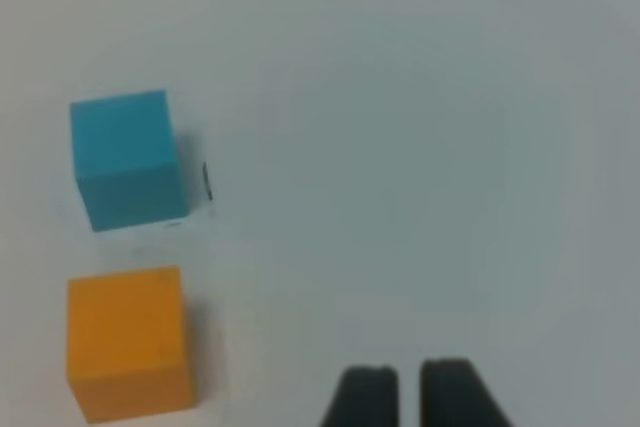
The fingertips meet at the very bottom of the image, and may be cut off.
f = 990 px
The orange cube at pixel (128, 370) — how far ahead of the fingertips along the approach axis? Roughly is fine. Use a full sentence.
In the gripper's forward direction, the gap from the tips to the orange cube at pixel (128, 370) measures 20 cm.

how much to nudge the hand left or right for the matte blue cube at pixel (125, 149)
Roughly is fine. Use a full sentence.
The lateral shift required before the jaws line up with the matte blue cube at pixel (125, 149) is 9 cm to the left.

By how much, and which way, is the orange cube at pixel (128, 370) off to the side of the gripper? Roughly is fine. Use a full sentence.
The sideways correction needed to align the end effector with the orange cube at pixel (128, 370) is 8 cm to the left.

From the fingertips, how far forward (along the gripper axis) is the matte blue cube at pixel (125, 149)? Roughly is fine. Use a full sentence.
Along where the gripper points, the separation between its tips and the matte blue cube at pixel (125, 149) is 28 cm.

